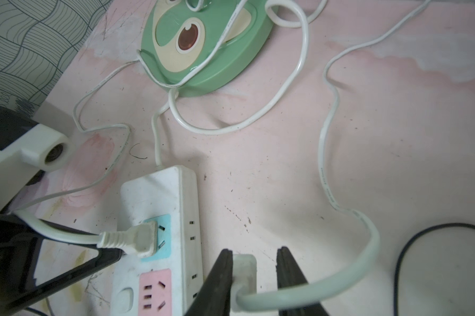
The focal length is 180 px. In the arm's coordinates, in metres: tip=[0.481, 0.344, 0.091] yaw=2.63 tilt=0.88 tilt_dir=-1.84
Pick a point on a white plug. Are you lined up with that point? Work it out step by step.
White plug: at (137, 241)
Going straight down, the gripper lands at: (253, 258)
Error right in the image ~ -0.109 m
Error up in the image ~ 0.006 m
Image right, in the arm's axes = (cos(yaw), sin(yaw)) = (cos(2.63), sin(2.63)) = (-0.872, 0.490)
Image up, in the arm's axes = (-sin(yaw), cos(yaw)) = (-0.490, -0.872)
Move = error right * image right + error up * image up = -0.109 * (-0.872, 0.490) + 0.006 * (-0.490, -0.872) = (0.092, -0.059) m
New position = tip + move = (0.481, 0.344) + (0.092, -0.059) = (0.573, 0.285) m
Distance to move = sqrt(0.092**2 + (-0.059)**2) = 0.109 m
Lined up (within 0.02 m)? 0.109 >= 0.02, so no
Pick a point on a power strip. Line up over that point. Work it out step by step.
Power strip: at (158, 283)
Going straight down, the gripper lands at: (253, 258)
Error right in the image ~ -0.096 m
Error up in the image ~ -0.025 m
Image right, in the arm's axes = (cos(yaw), sin(yaw)) = (cos(2.63), sin(2.63)) = (-0.872, 0.490)
Image up, in the arm's axes = (-sin(yaw), cos(yaw)) = (-0.490, -0.872)
Move = error right * image right + error up * image up = -0.096 * (-0.872, 0.490) + (-0.025) * (-0.490, -0.872) = (0.096, -0.025) m
New position = tip + move = (0.481, 0.344) + (0.096, -0.025) = (0.577, 0.319) m
Distance to move = sqrt(0.096**2 + (-0.025)**2) = 0.099 m
Lined up already (within 0.02 m)? 0.099 >= 0.02, so no
